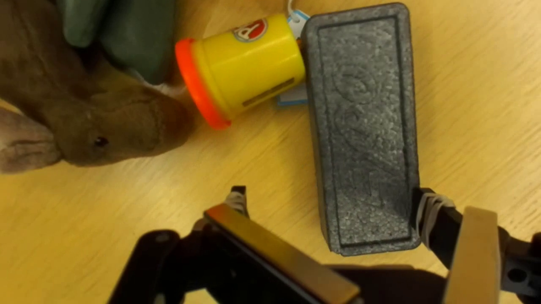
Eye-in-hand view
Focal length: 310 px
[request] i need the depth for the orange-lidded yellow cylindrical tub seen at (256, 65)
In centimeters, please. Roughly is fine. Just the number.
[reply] 15
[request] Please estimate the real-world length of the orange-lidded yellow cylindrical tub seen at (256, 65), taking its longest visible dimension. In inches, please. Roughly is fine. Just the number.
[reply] 2
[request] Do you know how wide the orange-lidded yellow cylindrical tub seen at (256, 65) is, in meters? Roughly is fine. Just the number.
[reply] 0.04
